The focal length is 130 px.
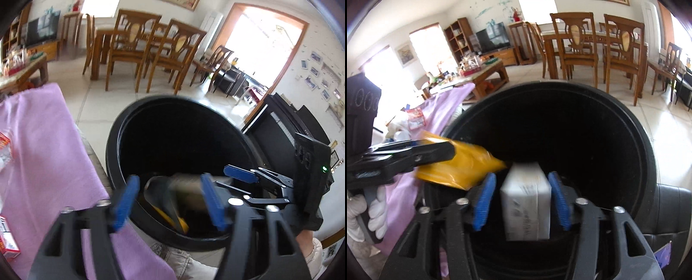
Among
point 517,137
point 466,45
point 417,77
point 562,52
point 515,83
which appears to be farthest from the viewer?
point 466,45

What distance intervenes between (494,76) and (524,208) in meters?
2.599

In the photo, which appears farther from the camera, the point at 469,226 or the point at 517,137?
the point at 517,137

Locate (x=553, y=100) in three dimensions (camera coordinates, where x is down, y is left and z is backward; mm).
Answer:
(-68, -53, -197)

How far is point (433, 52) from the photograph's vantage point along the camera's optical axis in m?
2.694

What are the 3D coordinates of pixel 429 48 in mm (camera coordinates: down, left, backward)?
(-2872, 2704, -2517)

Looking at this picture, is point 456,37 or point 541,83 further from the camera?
point 456,37

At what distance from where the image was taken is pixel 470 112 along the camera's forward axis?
221mm

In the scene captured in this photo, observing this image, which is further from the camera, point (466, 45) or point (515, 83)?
point (466, 45)

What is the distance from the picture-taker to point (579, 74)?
6.051 feet

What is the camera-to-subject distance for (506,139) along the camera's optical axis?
0.817 ft

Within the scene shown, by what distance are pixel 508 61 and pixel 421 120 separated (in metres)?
3.299

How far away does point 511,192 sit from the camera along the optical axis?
0.099 meters

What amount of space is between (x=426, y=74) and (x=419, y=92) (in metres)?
0.792

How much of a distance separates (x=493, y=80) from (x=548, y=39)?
3.984 feet

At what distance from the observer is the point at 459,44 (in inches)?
116.22

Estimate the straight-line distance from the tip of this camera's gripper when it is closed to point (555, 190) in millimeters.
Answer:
41

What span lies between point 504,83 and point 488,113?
2.214m

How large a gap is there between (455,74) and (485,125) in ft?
8.426

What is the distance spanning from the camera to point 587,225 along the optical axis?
0.180ft

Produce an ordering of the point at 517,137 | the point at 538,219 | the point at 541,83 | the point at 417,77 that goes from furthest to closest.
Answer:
the point at 417,77 > the point at 517,137 > the point at 541,83 > the point at 538,219

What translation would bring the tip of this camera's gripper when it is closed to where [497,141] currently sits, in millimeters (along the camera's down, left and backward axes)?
(-41, 44, -119)

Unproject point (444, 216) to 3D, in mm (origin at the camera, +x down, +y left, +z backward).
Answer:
(45, 47, -64)

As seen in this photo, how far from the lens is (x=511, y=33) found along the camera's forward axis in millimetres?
2308

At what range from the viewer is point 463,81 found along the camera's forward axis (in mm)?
1616

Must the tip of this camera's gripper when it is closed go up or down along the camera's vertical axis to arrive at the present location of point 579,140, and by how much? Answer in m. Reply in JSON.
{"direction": "up", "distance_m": 0.043}

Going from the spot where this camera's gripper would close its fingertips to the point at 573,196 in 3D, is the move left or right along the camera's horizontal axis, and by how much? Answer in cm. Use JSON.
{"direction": "right", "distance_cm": 3.7}
